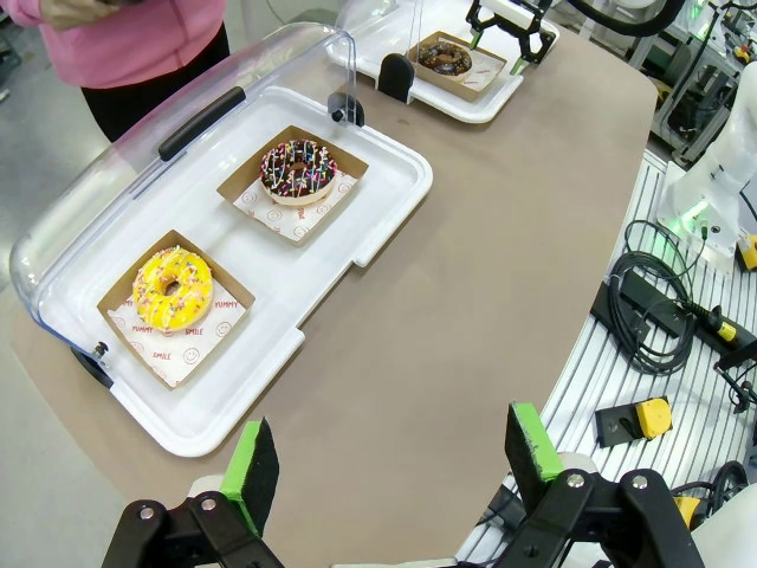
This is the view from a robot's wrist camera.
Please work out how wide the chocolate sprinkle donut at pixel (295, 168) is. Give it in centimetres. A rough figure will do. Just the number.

9

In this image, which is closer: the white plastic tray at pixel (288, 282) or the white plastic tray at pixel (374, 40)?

white plastic tray at pixel (288, 282)

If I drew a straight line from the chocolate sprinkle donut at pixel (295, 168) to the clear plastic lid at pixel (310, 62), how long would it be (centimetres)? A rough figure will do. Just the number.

14

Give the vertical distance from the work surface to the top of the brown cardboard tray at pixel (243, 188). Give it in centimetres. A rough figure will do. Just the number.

3

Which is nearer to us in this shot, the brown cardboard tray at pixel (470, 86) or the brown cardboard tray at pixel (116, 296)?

brown cardboard tray at pixel (116, 296)

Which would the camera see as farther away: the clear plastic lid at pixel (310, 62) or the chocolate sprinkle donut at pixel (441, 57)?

chocolate sprinkle donut

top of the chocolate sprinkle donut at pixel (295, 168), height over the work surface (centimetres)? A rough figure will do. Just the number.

5

